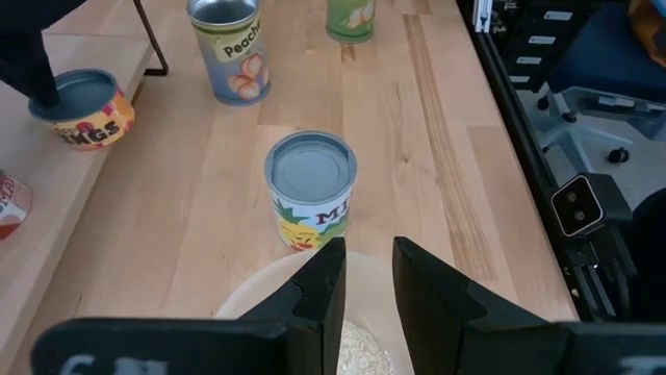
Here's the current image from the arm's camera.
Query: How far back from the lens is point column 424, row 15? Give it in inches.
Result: 20.1 in.
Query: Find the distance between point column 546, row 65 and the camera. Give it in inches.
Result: 25.3 in.
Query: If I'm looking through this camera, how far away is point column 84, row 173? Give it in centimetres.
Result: 26.8 cm.
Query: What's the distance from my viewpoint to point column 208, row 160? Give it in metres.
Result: 0.336 m.
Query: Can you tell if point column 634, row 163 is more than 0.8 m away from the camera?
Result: Yep.
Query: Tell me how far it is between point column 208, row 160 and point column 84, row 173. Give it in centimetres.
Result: 10.2 cm.
